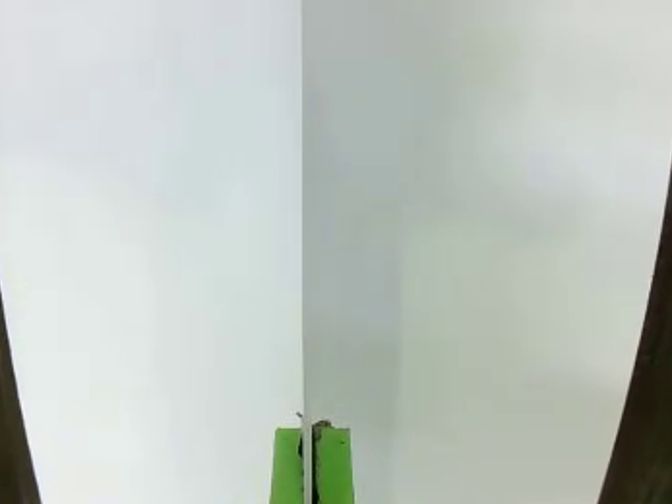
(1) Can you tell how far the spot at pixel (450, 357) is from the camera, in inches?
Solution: The depth is 6.6 in.
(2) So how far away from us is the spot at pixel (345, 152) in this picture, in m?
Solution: The depth is 0.168 m.
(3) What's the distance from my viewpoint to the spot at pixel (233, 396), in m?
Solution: It's roughly 0.204 m from the lens.
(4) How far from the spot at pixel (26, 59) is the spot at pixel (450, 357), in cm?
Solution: Looks like 16.3 cm.
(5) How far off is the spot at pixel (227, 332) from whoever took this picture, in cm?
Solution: 19.9 cm or so.
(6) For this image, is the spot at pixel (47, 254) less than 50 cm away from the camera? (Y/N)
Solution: Y
